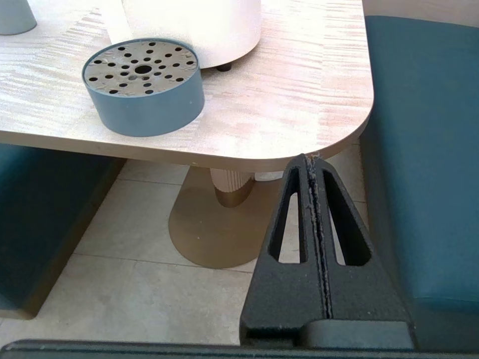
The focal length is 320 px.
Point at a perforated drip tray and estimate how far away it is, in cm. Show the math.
Pixel: (140, 68)
Opposite edges: (83, 75), (196, 60)
Span in pixels = sqrt((196 - 83)^2 + (75 - 60)^2) = 114 px
True span ≈ 11.5 cm
Distance = focal length * true span / span in pixels = 320 * 11.5 / 114 = 32.3 cm
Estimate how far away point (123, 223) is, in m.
1.043
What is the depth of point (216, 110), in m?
0.366
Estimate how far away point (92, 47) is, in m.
0.468
